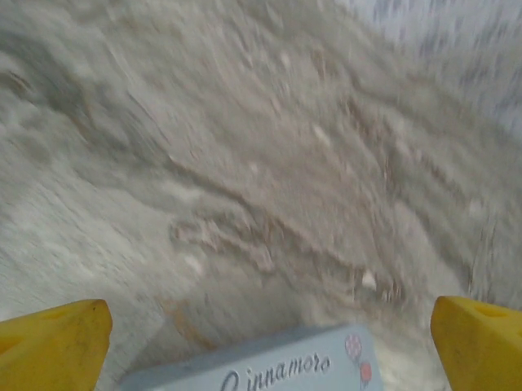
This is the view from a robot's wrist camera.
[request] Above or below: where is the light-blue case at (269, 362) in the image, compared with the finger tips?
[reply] In the image, the light-blue case at (269, 362) is below the finger tips.
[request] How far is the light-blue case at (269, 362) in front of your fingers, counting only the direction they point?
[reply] 6.4cm along the approach axis.
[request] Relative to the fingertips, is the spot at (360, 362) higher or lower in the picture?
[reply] In the picture, the spot at (360, 362) appears lower than the fingertips.
